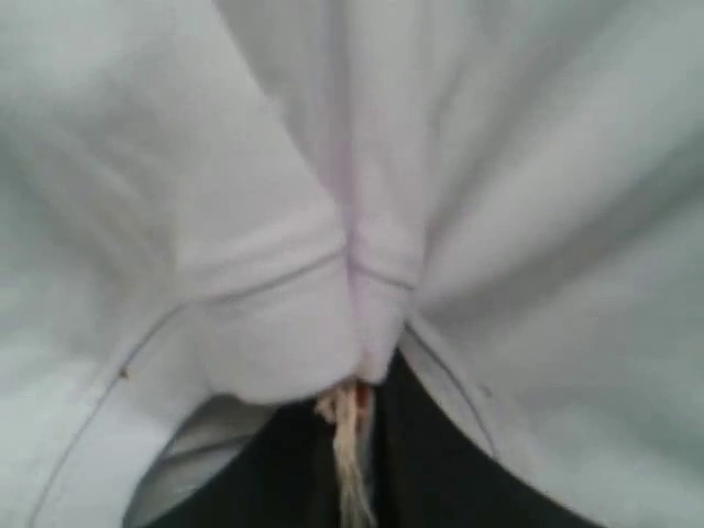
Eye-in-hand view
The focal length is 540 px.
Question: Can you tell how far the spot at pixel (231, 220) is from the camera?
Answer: 11.2 centimeters

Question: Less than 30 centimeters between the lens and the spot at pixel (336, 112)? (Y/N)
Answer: Y

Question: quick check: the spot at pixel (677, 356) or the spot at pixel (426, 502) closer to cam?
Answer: The spot at pixel (426, 502)

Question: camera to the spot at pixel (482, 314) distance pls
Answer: 12.7 centimeters

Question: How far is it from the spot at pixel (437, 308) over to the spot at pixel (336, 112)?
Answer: 4.9 centimeters

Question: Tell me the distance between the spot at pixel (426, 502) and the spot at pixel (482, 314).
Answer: 6.9 centimeters

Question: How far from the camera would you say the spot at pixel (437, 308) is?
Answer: 12.4 centimeters

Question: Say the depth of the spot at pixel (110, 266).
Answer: 11.7 centimeters

